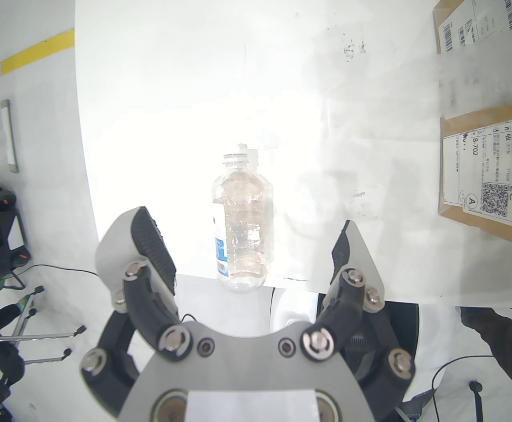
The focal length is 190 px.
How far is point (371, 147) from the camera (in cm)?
22.3
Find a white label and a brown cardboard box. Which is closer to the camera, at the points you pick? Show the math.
White label: pixel (219, 217), depth ≈ 22.2 cm
Brown cardboard box: pixel (450, 128), depth ≈ 18.7 cm
Compare the depths: 18.7 < 22.2
Closer to the camera: brown cardboard box
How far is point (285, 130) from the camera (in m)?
0.239
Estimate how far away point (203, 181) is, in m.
0.277
